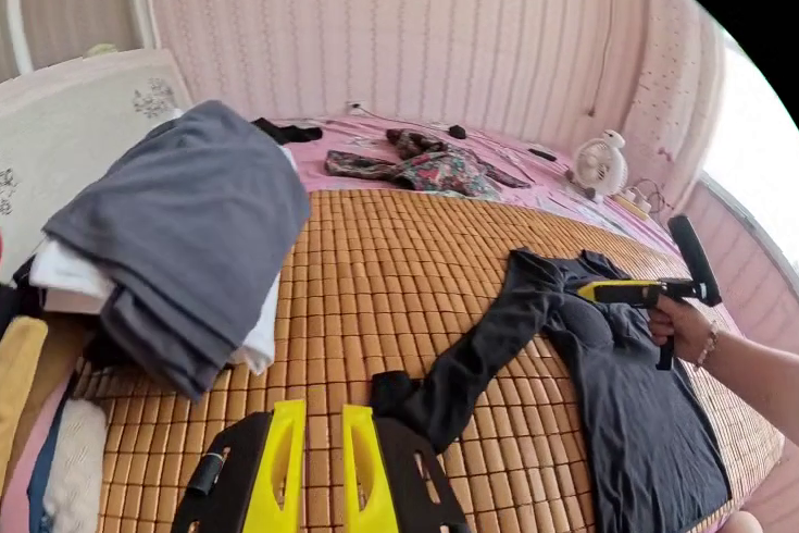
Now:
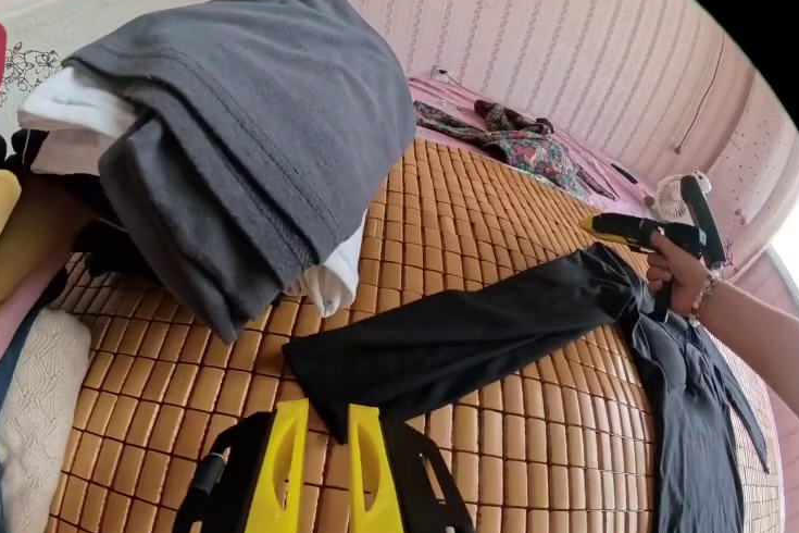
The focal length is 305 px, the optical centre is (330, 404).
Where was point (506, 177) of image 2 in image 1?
[413, 205]
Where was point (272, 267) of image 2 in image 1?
[210, 358]
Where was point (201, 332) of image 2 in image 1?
[183, 399]
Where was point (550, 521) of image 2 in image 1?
[471, 484]
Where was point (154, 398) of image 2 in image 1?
[159, 450]
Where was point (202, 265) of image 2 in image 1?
[172, 364]
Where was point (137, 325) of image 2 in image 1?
[136, 401]
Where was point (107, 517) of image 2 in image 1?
out of view
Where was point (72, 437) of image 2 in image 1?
[103, 489]
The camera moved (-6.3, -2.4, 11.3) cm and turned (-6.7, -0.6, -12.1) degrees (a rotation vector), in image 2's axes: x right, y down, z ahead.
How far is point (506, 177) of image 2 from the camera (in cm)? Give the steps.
In image 1: (413, 205)
Lens distortion: too large to triangulate
Estimated depth ≈ 53.6 cm
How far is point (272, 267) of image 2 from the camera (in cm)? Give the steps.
In image 1: (210, 358)
Lens distortion: too large to triangulate
Estimated depth ≈ 14.1 cm
